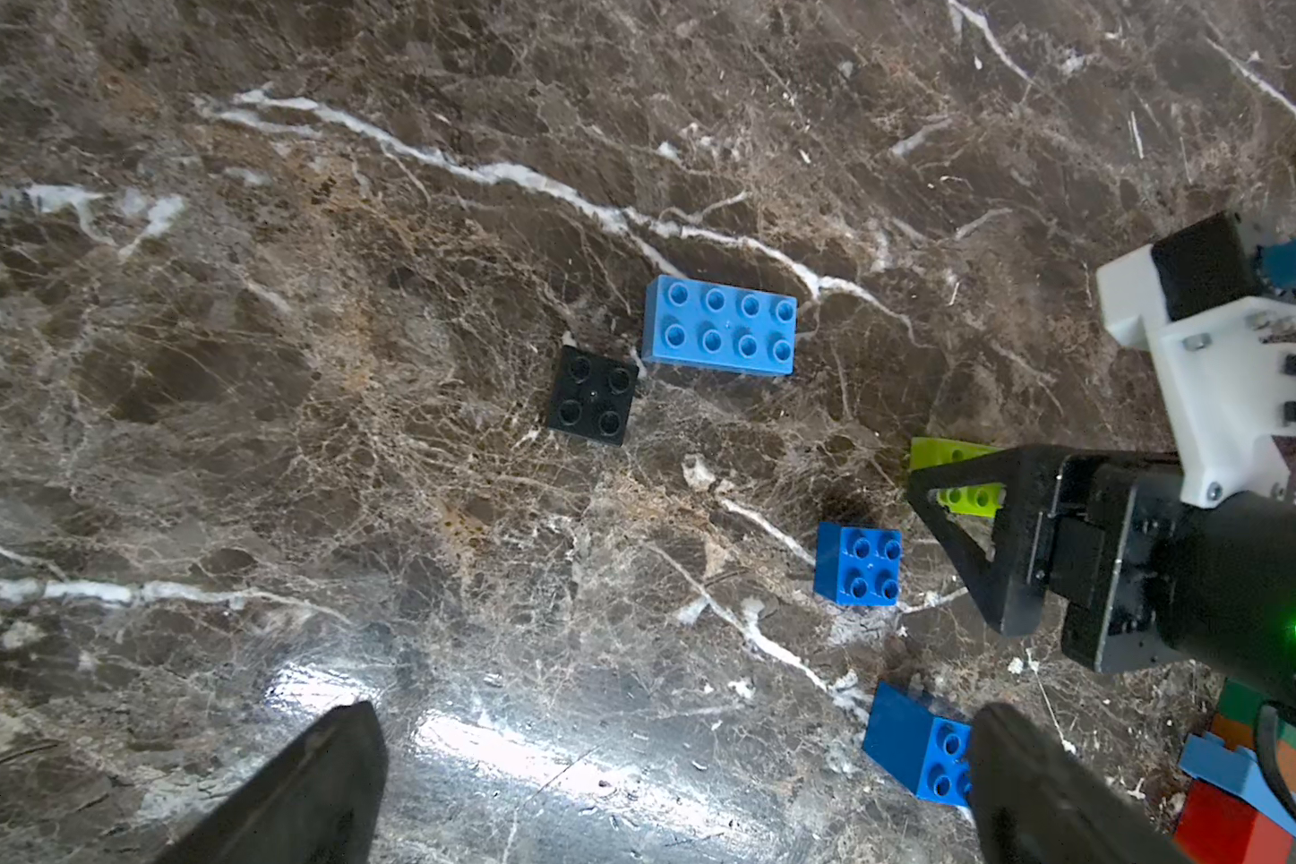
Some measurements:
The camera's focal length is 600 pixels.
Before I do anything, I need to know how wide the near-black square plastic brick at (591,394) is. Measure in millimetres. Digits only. 31
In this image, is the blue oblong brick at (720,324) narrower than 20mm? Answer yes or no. no
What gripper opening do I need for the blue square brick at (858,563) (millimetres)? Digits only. 38
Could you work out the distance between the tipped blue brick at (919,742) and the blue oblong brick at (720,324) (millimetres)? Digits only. 188
